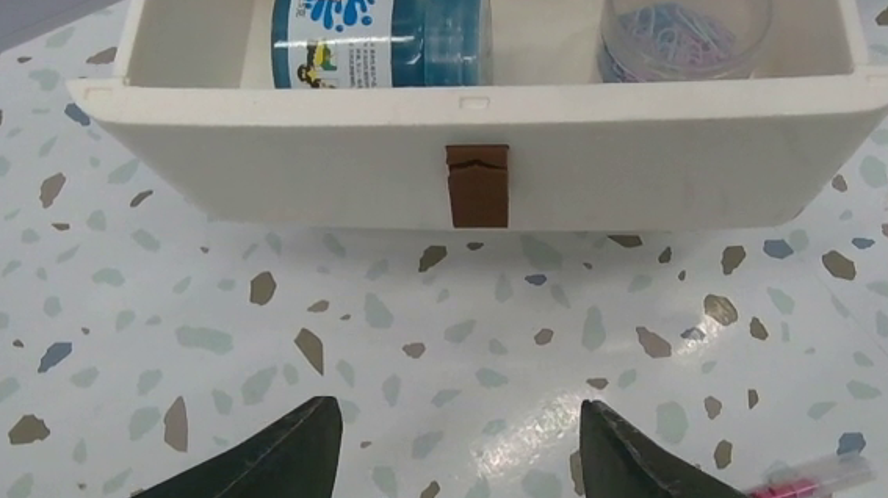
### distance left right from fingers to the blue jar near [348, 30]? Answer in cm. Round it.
Something like 4 cm to the left.

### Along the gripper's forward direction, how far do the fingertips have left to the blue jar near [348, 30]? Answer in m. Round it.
The blue jar near [348, 30]: 0.12 m.

